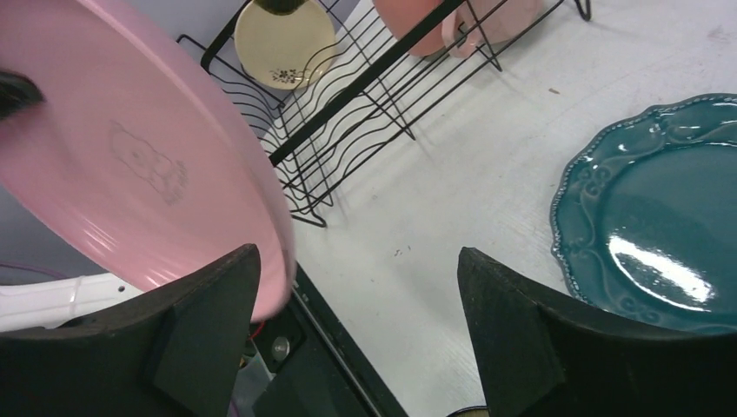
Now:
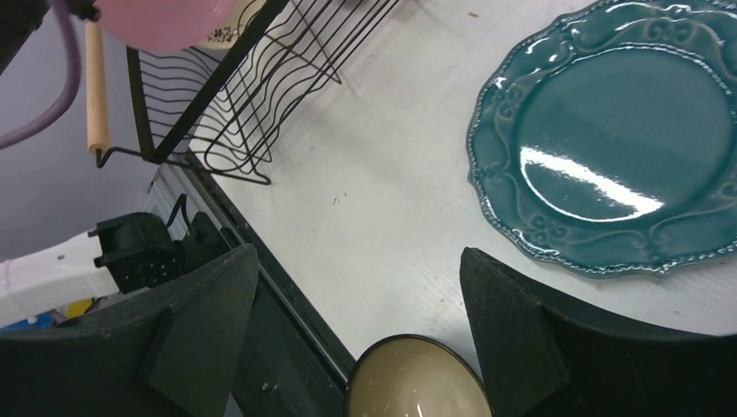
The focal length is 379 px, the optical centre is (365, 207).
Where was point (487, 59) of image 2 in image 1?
[568, 135]
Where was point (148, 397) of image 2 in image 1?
on the gripper
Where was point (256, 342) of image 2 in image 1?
[299, 388]
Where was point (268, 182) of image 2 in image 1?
[324, 225]
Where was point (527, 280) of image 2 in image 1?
on the gripper
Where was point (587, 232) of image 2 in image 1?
[682, 321]
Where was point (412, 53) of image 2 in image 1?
[488, 119]
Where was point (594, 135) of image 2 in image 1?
[686, 223]
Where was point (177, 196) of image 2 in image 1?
hidden
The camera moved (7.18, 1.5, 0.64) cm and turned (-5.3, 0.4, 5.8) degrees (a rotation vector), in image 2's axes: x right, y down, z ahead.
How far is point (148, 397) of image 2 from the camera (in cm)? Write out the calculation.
Same point in image 1: it moves with the camera, so can't triangulate
Depth by eye ≈ 7.3 cm
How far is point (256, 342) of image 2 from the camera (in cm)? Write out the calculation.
Same point in image 1: (299, 388)
Lens distortion: small
Corrected for the turn = (299, 388) rotated by (5.3, -0.4, -5.8) degrees = (315, 352)
Parallax in x = 315 - 256 = 59 px
Pixels from centre = 315 - 365 = -50 px
Depth = (focal length * move right - pixels from centre * move ahead) / parallax = (379 * 7.18 - (-50) * 0.64) / 59 = (2721.22 - (-32)) / 59 = 2753.22 / 59 = 46.7 cm
